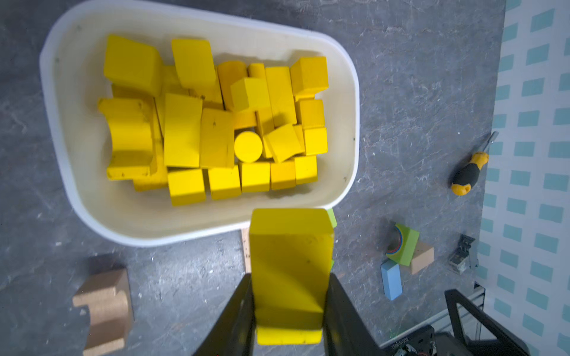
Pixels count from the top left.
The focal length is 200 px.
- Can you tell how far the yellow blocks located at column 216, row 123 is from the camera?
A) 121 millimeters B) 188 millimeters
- B) 188 millimeters
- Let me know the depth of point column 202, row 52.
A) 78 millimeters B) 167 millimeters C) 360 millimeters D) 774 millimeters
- B) 167 millimeters
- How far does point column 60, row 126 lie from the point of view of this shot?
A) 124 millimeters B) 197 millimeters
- A) 124 millimeters
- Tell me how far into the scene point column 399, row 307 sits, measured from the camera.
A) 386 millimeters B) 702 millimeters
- A) 386 millimeters
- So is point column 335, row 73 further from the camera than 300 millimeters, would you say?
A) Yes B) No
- B) No
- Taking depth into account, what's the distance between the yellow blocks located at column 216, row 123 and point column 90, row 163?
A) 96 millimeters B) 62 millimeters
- A) 96 millimeters
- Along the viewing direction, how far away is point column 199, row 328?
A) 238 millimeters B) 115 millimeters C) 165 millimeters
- A) 238 millimeters
